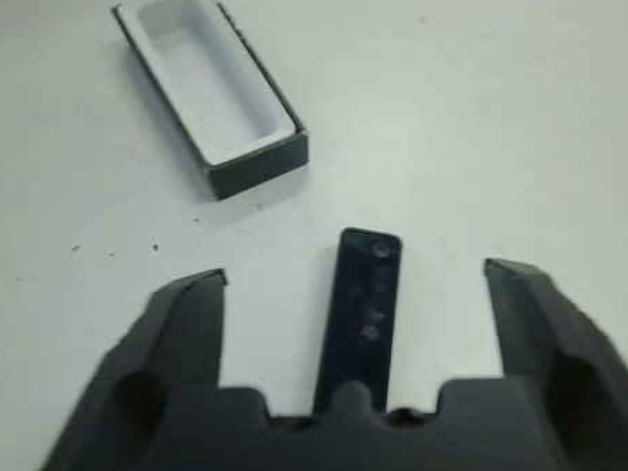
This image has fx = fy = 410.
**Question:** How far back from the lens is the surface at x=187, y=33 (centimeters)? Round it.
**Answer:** Looks like 24 centimeters.

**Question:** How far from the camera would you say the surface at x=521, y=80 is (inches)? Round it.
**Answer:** I'd estimate 9 inches.

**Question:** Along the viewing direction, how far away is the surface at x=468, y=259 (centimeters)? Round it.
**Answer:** About 19 centimeters from the camera.

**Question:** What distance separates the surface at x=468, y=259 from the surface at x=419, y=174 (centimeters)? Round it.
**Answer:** They're about 5 centimeters apart.

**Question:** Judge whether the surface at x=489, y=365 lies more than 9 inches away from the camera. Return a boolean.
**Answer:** False

